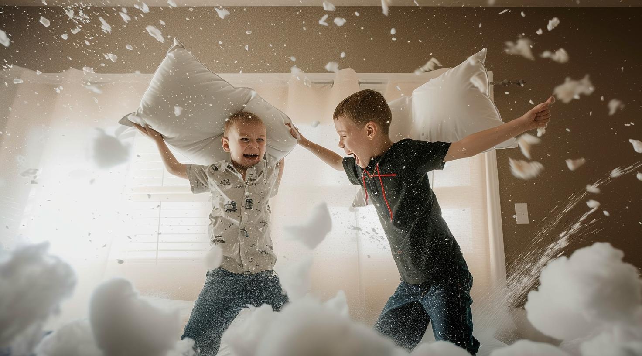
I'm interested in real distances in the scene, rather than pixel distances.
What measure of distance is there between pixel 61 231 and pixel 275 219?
75cm

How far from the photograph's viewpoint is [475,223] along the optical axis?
1602mm

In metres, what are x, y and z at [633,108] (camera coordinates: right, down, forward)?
(1.50, -0.33, 1.72)

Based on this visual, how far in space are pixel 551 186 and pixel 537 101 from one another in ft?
1.32

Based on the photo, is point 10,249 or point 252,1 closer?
point 10,249

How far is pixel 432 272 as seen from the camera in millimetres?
801

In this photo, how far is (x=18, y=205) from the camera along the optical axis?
1.55 metres

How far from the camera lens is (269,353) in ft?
1.70

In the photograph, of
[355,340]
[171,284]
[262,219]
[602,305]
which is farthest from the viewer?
[171,284]

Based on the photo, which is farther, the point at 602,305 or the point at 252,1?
the point at 252,1

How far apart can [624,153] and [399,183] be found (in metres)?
1.46

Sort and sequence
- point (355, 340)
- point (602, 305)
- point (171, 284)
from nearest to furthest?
point (355, 340) → point (602, 305) → point (171, 284)

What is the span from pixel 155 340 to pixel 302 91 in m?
1.26

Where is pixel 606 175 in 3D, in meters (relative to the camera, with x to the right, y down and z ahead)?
(1.32, -0.01, 1.65)

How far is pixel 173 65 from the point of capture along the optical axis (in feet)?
3.23

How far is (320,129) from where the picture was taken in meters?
1.53

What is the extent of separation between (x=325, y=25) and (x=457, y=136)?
1.00 m

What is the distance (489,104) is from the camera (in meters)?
1.04

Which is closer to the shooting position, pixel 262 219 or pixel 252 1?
pixel 262 219

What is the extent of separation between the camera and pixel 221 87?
3.34ft

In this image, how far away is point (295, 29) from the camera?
170 centimetres

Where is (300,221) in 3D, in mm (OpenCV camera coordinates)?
(-80, 172, 1402)

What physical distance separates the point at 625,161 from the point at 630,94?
12.9 inches
